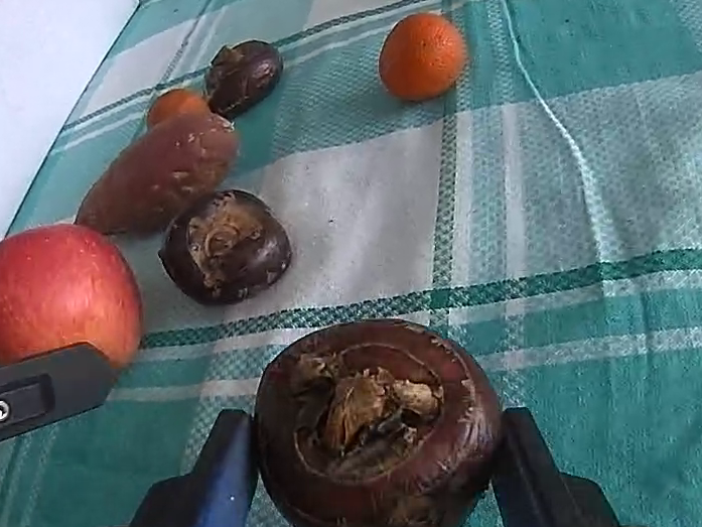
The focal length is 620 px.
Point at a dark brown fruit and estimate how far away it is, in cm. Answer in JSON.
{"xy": [375, 420], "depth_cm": 10.8}
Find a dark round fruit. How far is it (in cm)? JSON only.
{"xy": [247, 71], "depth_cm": 27.0}
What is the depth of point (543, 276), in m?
0.167
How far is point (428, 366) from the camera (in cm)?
11.4
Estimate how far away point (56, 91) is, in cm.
38.0
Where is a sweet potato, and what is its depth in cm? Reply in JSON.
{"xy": [179, 161], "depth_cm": 22.8}
